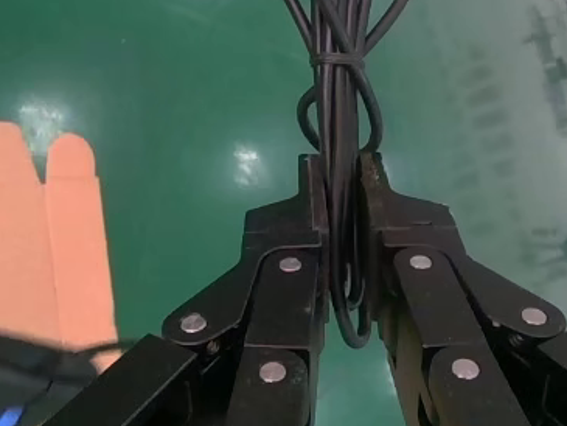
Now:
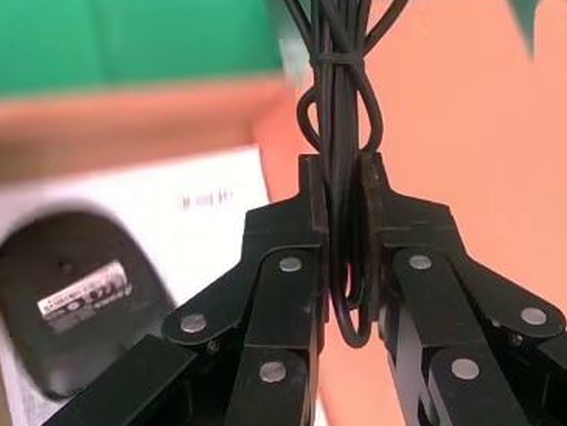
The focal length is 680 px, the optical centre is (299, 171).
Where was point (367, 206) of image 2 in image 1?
on the gripper
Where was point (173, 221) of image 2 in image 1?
out of view
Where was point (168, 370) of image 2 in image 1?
on the gripper
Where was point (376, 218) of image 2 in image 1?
on the gripper
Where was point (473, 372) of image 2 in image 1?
on the gripper
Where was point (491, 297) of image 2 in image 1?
on the gripper
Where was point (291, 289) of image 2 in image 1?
on the gripper
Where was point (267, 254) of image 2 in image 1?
on the gripper
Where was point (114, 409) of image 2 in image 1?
on the gripper
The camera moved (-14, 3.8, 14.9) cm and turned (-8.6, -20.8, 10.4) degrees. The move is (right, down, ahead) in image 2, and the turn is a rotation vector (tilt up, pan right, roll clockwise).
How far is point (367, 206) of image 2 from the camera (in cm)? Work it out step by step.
In image 1: it moves with the camera, so can't triangulate
Depth by eye ≈ 13.5 cm
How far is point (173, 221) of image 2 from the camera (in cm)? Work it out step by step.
In image 1: out of view, so can't triangulate
Depth by eye ≈ 33.7 cm
